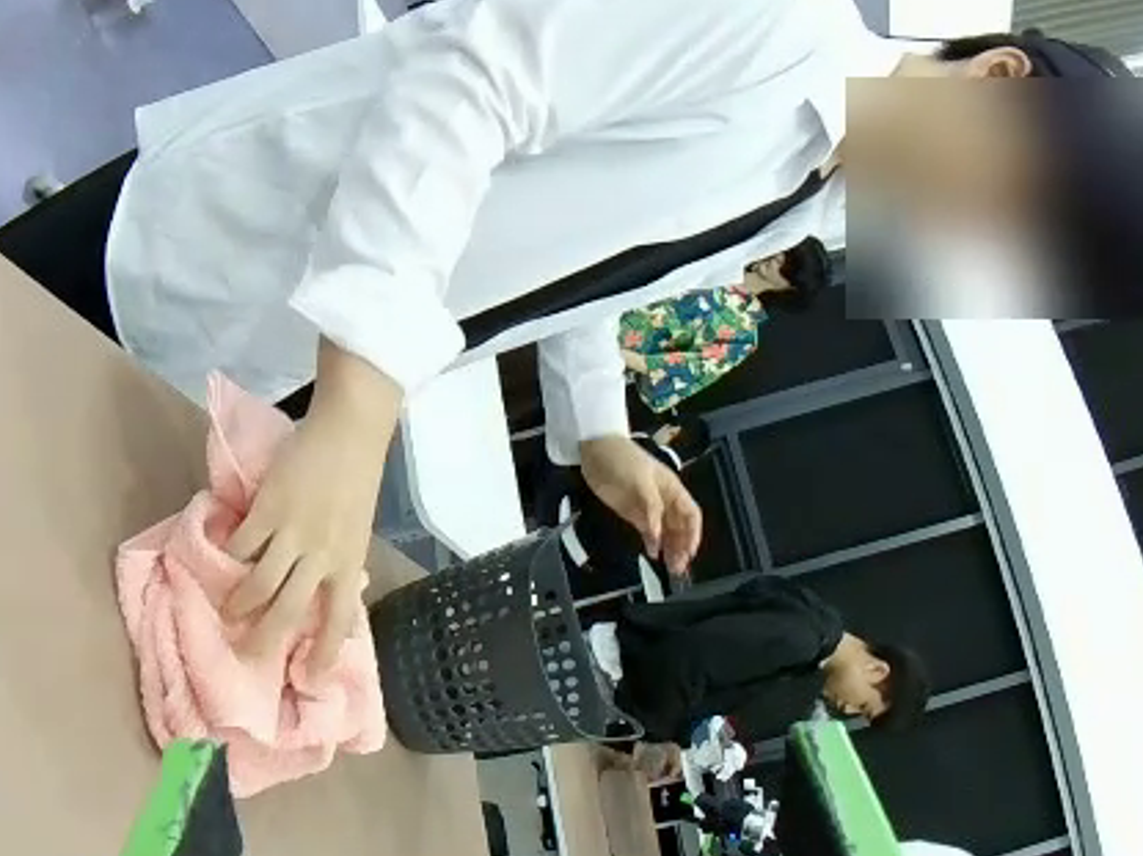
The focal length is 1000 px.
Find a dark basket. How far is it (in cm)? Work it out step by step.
Position in the image: (488, 667)
Endpoints: (452, 568), (521, 751)
Apparent size = sqrt((521 - 452)^2 + (751 - 568)^2) = 196 px
True size ≈ 20.8 cm
Distance = focal length * true size / apparent size = 1000 * 20.8 / 196 = 106.1 cm
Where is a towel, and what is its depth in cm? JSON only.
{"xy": [285, 717], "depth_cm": 72.6}
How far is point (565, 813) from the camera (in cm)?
205.1
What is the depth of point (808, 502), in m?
4.876
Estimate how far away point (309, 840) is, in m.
0.813
